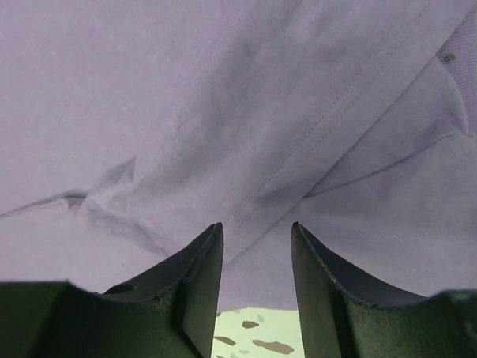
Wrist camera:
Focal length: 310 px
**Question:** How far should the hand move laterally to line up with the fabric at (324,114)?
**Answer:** right 0.032 m

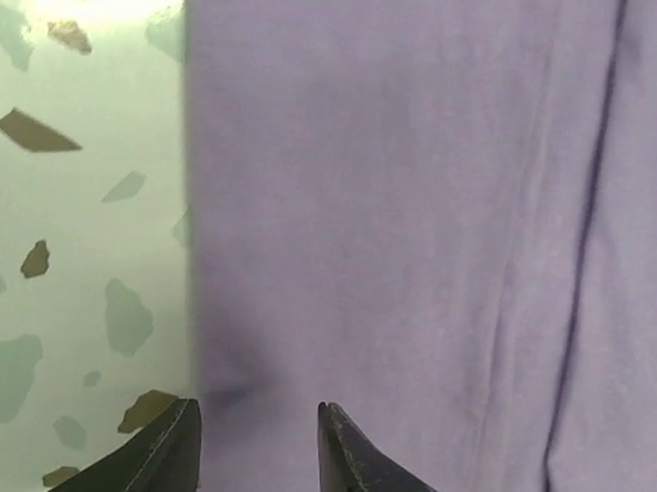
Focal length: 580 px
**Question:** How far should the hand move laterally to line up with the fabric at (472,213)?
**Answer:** right 0.068 m

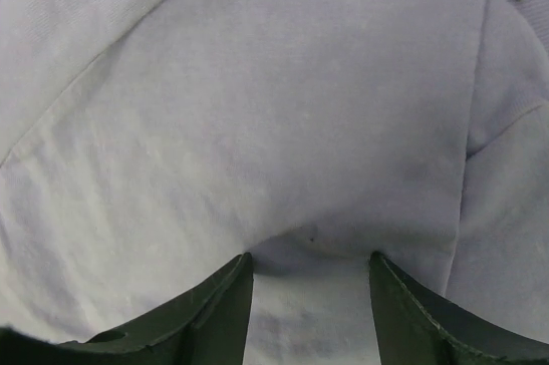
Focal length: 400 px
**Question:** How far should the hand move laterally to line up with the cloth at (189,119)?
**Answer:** left 0.044 m

